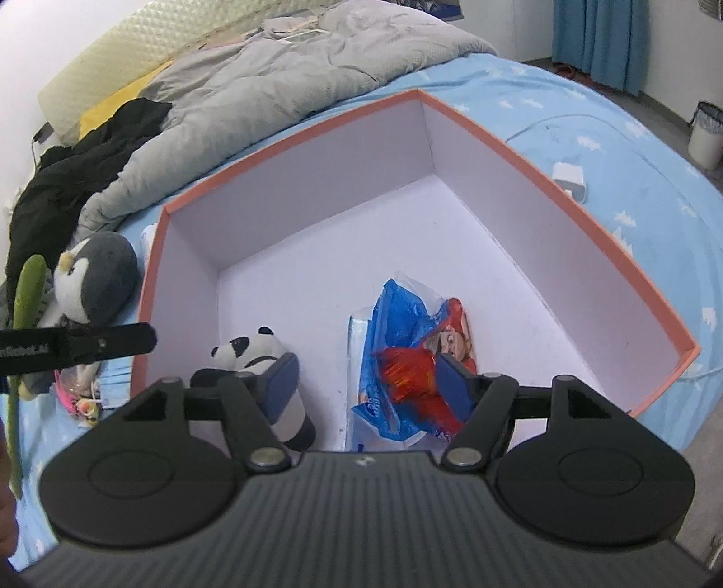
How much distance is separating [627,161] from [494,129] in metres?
0.204

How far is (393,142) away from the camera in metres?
0.348

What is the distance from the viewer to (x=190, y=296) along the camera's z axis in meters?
0.307

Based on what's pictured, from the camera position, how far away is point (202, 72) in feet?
2.556

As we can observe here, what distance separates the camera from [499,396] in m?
0.080

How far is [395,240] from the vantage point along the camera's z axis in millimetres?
347

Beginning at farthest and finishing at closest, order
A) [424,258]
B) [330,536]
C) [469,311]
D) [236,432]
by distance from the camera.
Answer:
[424,258] → [469,311] → [236,432] → [330,536]

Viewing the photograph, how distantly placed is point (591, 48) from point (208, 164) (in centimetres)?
207.2

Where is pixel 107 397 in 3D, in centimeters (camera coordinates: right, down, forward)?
(-32.1, 14.6, 30.3)

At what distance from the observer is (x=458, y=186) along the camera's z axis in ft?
1.112

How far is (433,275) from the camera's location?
1.016 feet

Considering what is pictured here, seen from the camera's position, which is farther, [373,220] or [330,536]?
[373,220]

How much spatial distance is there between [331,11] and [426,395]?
124.1 centimetres

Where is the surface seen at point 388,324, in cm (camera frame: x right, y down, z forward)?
(1.5, 3.3, 24.7)

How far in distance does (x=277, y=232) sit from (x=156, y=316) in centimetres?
18.5

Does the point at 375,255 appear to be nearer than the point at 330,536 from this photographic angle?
No

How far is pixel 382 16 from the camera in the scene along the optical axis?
2.500 ft

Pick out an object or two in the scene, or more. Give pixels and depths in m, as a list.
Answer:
- orange box (501, 219): 0.276 m
- panda (253, 351): 0.248 m
- blue-and-red packet (402, 317): 0.251 m
- bed (633, 149): 0.348 m
